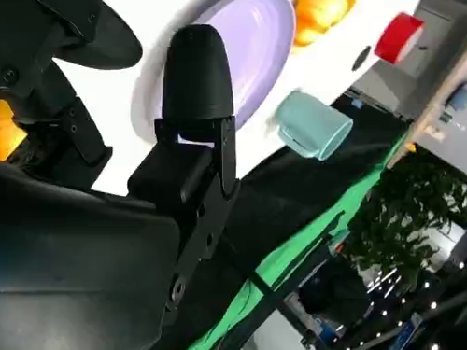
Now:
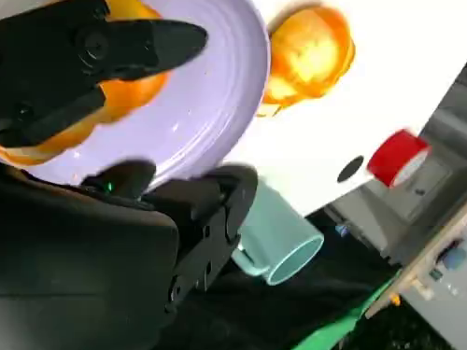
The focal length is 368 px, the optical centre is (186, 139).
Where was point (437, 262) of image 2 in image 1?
[446, 107]
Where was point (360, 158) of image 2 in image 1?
[368, 47]
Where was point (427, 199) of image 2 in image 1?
[430, 53]
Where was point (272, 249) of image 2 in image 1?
[318, 137]
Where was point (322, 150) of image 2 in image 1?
[338, 54]
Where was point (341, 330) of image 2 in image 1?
[368, 184]
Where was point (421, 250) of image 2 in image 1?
[430, 101]
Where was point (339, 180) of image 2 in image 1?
[354, 69]
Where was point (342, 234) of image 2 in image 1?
[359, 107]
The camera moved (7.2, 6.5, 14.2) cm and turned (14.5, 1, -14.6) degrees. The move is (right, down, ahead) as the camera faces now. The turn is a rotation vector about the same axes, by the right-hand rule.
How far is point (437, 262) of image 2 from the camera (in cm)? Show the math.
Match in image 1: (446, 107)
Lens distortion: small
With the camera's turn undone = (446, 107) rotated by (-14.5, -1, 14.6) degrees = (433, 267)
Parallax in y = 267 - 262 = 5 px, too small to triangulate
Depth by eye ≈ 180.7 cm
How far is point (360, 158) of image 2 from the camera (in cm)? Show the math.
Match in image 1: (368, 47)
Lens distortion: small
With the camera's turn undone = (368, 47) rotated by (-14.5, -1, 14.6) degrees = (363, 188)
Parallax in y = 188 - 158 = 30 px
Pixels from centre = 188 - 139 = 49 px
Depth = (focal length · move down - pixels from centre · move ahead) / parallax = (368 · 6.5 - 49 · 14.2) / 30 = (2392 - 695.8) / 30 = 1696.2 / 30 = 56.5 cm
